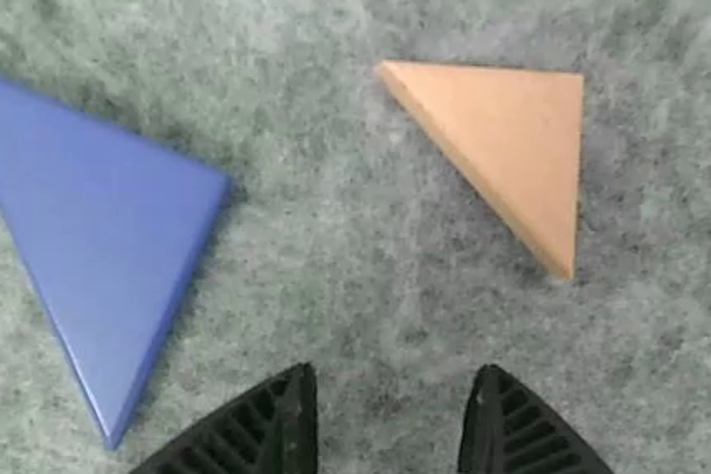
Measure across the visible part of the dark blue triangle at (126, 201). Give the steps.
True size ~ 3.1 cm
Edge pixels: (19, 251), (205, 165)
Apparent size = sqrt((205 - 19)**2 + (251 - 165)**2) = 205 px
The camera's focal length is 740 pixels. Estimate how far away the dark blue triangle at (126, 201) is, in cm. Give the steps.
Distance from the camera = focal length * true size / apparent size = 740 * 3.1 / 205 = 11.2 cm
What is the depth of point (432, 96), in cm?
12.0
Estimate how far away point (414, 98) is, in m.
0.120
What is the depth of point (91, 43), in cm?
12.2
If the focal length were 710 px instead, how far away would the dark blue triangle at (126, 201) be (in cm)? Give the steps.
Distance from the camera = focal length * true size / apparent size = 710 * 3.1 / 205 = 10.7 cm
